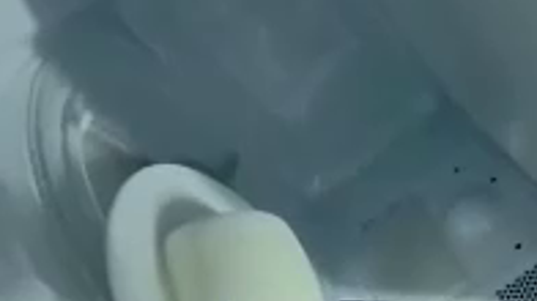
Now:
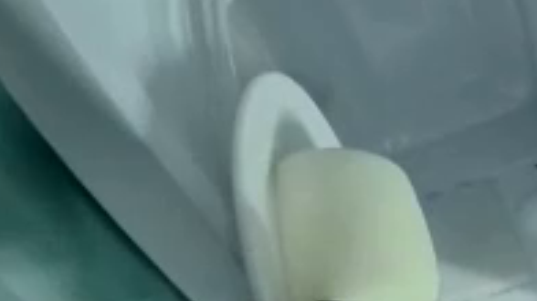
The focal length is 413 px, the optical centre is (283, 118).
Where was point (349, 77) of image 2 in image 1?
[258, 137]
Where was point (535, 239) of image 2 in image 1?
[465, 244]
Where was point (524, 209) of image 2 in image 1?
[450, 217]
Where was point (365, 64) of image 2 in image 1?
[270, 120]
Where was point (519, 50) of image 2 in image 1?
[411, 64]
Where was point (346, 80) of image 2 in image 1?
[256, 141]
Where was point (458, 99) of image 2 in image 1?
[370, 126]
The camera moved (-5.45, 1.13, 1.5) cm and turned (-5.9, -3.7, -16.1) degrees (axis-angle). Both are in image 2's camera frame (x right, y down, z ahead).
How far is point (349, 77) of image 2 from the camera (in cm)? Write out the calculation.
Match in image 1: (258, 137)
Lens distortion: small
With the camera's turn undone = (258, 137) rotated by (5.9, 3.7, 16.1) degrees = (286, 91)
Parallax in x = 286 - 349 = -63 px
Pixels from centre = 286 - 283 = 3 px
Depth = (focal length * move right - pixels from centre * move ahead) / parallax = (413 * (-5.45) - 3 * 1.5) / (-63) = (-2250.85 - 4.5) / (-63) = -2255.35 / (-63) = 35.8 cm
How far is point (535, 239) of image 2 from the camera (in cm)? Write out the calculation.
Match in image 1: (465, 244)
Lens distortion: too large to triangulate
Estimated depth ~ 25.1 cm
